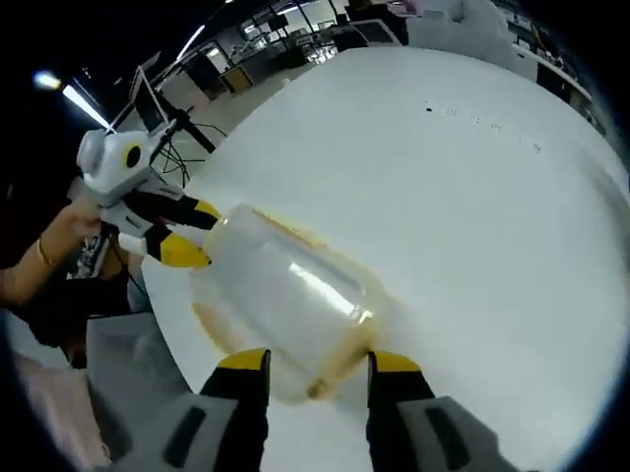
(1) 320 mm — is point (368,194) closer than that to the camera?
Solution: Yes
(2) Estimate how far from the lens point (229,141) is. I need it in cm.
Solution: 47.2
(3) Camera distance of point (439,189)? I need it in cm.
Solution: 20.2
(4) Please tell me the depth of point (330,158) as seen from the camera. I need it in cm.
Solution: 28.5
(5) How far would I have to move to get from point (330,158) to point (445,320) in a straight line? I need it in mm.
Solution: 258
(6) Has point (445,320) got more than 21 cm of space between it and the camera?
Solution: No
